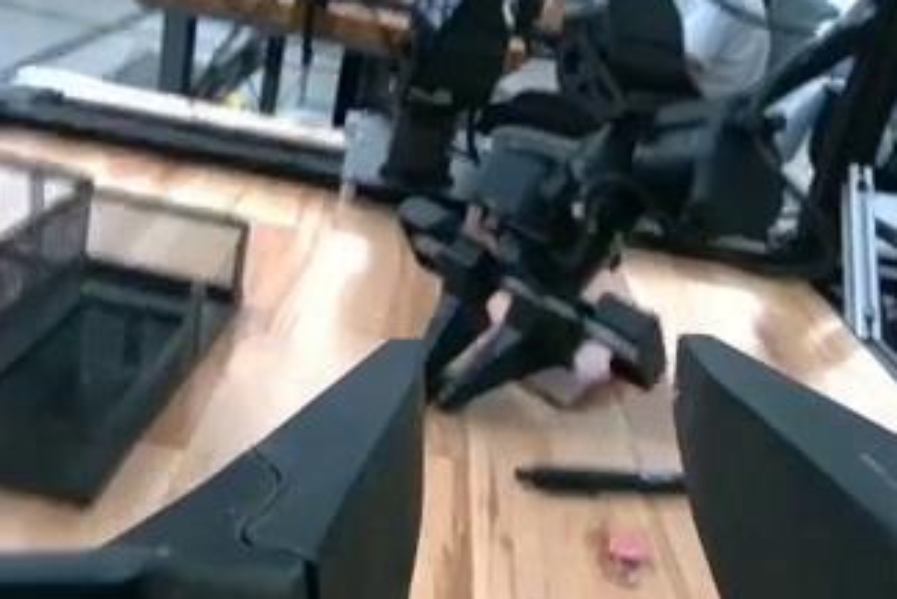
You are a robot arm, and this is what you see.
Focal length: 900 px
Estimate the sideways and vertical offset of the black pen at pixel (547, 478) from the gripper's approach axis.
The gripper should go 20 millimeters to the right and 212 millimeters down.
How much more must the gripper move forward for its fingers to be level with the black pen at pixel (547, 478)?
Roughly 275 millimeters ahead of the tips.
